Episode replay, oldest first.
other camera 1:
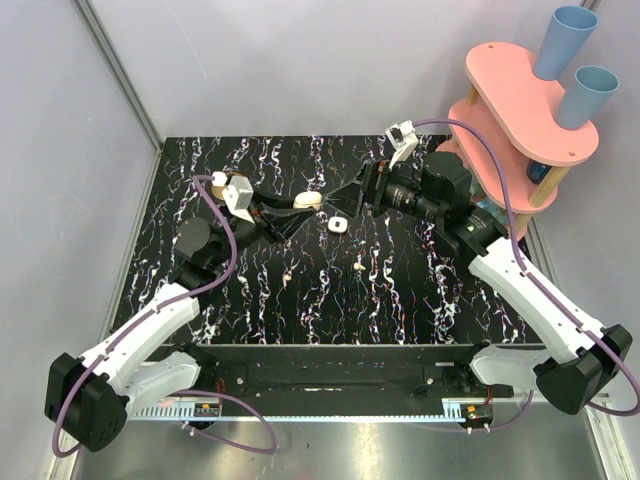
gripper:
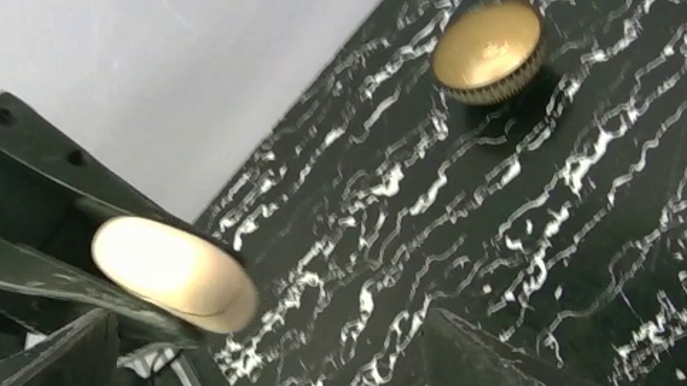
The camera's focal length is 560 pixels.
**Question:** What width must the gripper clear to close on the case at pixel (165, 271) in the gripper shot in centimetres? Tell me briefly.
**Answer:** Best guess: 2.5 cm.

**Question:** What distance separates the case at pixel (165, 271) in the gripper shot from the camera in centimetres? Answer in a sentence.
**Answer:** It's roughly 16.6 cm from the lens.

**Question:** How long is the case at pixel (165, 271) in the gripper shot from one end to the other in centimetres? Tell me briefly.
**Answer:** around 5.8 cm

